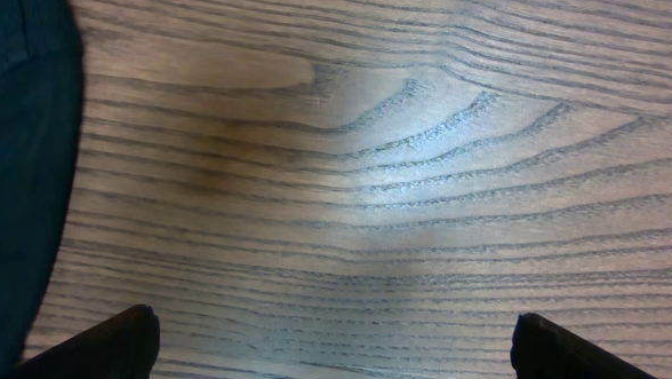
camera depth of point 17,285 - 14cm
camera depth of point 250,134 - 14cm
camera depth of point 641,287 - 15cm
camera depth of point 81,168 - 14cm
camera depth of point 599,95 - 15cm
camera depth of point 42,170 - 14cm
